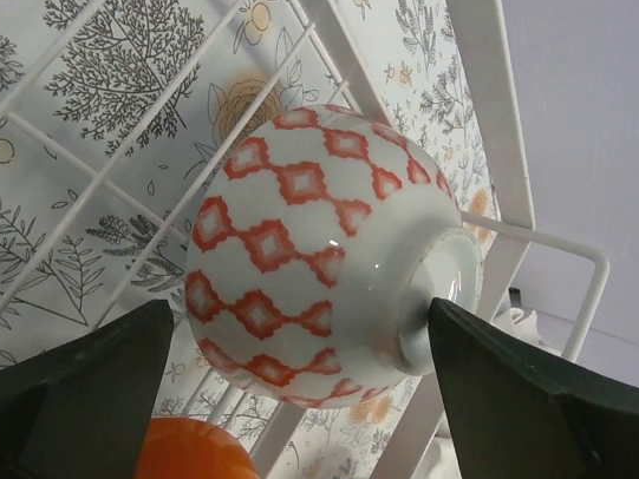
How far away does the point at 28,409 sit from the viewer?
0.070 meters

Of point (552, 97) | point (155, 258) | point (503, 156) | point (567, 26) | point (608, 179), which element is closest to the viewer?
point (503, 156)

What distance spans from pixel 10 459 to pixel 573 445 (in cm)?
8.3

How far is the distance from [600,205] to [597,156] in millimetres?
66

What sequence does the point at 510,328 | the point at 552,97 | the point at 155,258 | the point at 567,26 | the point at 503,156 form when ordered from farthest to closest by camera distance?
the point at 510,328 → the point at 552,97 → the point at 567,26 → the point at 155,258 → the point at 503,156

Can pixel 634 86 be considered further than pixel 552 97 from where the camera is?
No

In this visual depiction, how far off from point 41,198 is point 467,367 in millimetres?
140

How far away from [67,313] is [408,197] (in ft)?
0.423

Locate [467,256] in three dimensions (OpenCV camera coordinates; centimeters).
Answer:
(4.7, 0.6, 15.1)

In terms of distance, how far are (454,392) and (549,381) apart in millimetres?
44

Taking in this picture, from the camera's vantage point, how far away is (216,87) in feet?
0.618

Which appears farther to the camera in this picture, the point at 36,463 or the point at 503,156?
the point at 503,156

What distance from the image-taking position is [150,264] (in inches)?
7.42

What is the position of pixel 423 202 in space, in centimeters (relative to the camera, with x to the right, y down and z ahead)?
(3.1, -1.1, 14.1)

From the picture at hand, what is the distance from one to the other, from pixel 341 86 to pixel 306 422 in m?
0.235

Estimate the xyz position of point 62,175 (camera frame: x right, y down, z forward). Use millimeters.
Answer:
(-87, -22, 153)

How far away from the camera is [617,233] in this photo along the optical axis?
1.516 feet

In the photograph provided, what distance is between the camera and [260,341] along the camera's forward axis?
133 mm

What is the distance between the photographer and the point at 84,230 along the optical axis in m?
0.164

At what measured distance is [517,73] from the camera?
377 millimetres

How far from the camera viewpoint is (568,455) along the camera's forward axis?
70 mm

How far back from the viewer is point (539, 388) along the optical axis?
7.9 centimetres

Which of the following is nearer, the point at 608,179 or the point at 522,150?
the point at 522,150
